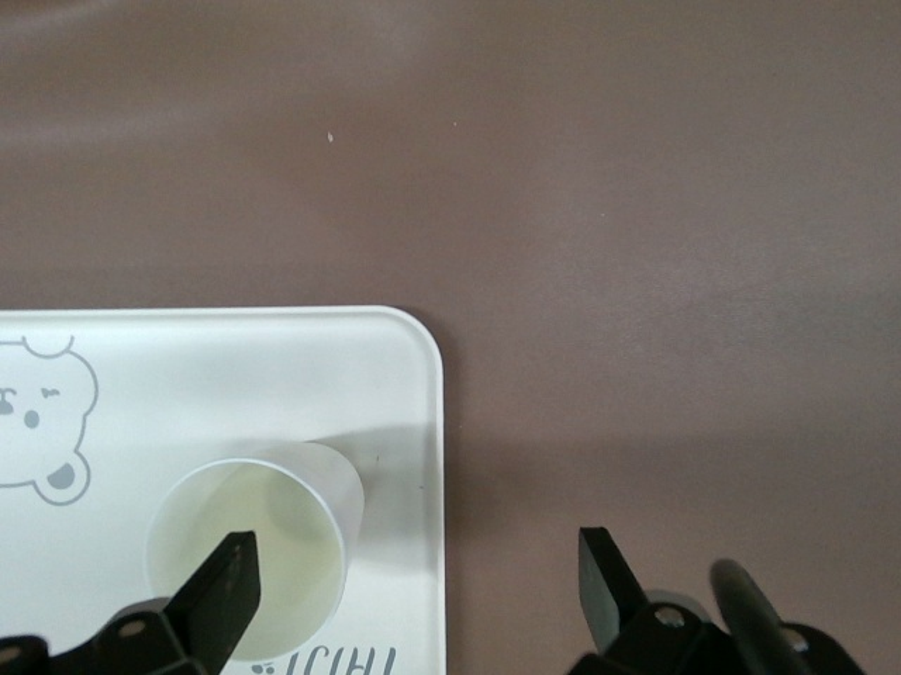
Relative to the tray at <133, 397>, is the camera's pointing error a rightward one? Yes.
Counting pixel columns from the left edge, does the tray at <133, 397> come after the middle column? No.
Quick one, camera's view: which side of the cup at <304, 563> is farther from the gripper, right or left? Left.
